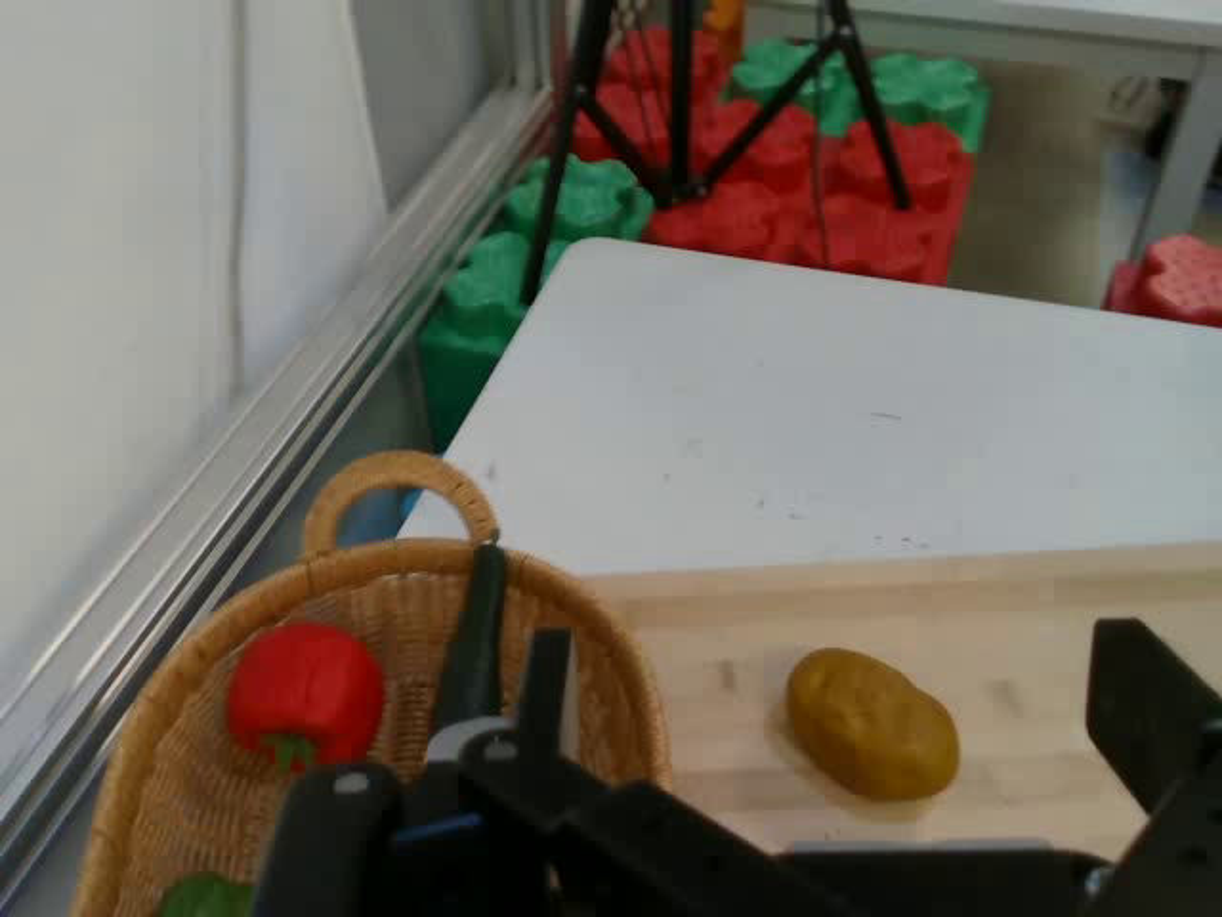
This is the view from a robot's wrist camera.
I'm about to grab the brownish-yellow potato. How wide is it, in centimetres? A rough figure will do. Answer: roughly 6 cm
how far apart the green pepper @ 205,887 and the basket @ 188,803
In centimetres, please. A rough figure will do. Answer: roughly 9 cm
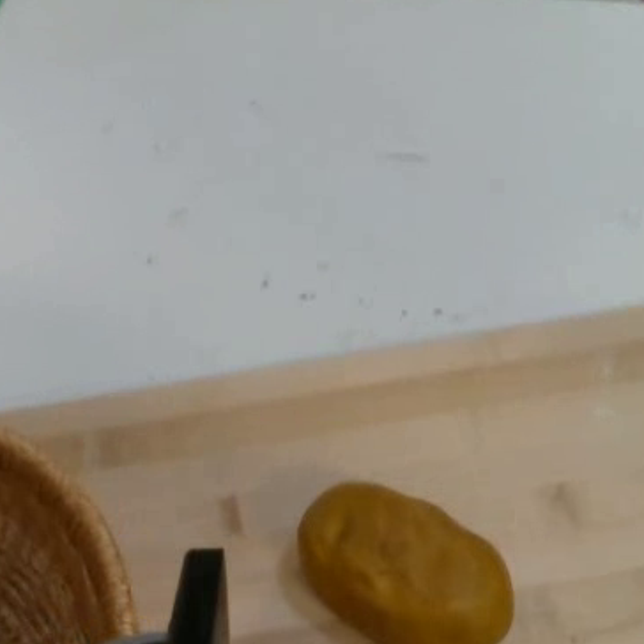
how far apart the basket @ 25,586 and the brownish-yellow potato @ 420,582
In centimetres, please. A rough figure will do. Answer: roughly 17 cm
